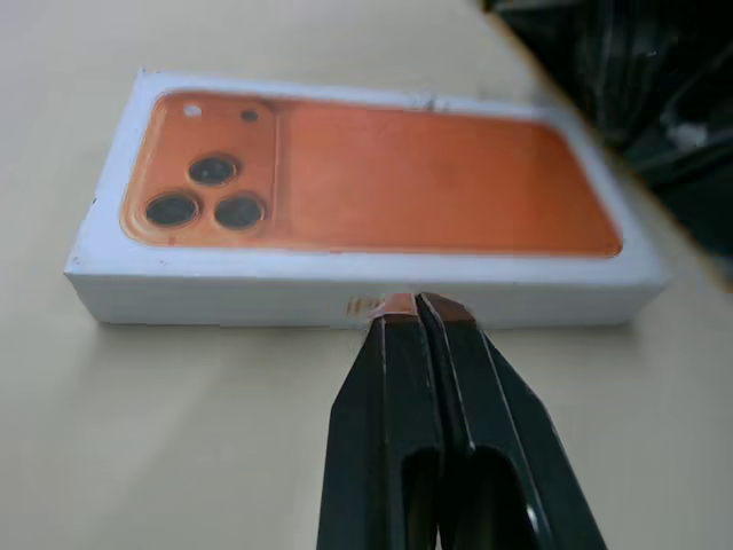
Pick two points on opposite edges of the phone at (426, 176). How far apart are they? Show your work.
Physical size: about 14.0 cm
Edge pixels: (134, 167), (588, 182)
Apparent size = sqrt((588 - 134)^2 + (182 - 167)^2) = 454 px
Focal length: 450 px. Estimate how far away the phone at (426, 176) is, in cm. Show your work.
Depth = focal length * physical size / apparent size = 450 * 14.0 / 454 = 13.9 cm
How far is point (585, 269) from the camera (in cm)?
12.7
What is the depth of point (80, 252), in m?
0.107
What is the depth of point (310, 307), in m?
0.119
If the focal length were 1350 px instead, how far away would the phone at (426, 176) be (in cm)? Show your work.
Depth = focal length * physical size / apparent size = 1350 * 14.0 / 454 = 41.6 cm
